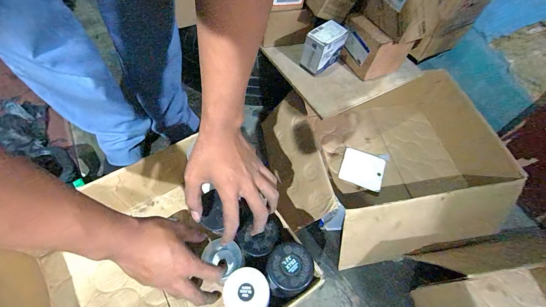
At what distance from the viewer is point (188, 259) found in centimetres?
33.5

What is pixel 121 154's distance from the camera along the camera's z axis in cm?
60.7

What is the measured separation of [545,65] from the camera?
57.0 cm

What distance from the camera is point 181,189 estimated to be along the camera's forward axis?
0.605 metres

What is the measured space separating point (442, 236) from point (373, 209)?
18.6cm

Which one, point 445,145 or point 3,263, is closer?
point 3,263

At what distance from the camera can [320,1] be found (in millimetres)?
532

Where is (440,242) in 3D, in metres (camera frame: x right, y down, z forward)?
(0.353, 0.187, 0.554)

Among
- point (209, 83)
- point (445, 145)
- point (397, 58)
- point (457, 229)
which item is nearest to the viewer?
point (209, 83)

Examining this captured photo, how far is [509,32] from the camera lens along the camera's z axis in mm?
592

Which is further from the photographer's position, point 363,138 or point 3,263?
point 363,138

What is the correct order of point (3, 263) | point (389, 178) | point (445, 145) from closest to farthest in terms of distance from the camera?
point (3, 263)
point (389, 178)
point (445, 145)

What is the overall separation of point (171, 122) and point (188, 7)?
262mm

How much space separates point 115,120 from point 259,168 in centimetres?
38.3

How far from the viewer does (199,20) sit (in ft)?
0.887

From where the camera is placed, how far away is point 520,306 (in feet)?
1.735

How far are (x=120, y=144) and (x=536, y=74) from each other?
3.132ft

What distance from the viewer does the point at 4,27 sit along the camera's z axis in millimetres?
328

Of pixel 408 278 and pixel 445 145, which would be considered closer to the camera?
pixel 408 278

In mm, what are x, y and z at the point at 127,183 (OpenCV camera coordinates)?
(-271, 56, 491)

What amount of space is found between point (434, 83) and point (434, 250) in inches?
18.95

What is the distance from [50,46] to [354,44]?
54.0 centimetres

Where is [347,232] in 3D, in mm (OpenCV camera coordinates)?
(145, 154, 514)
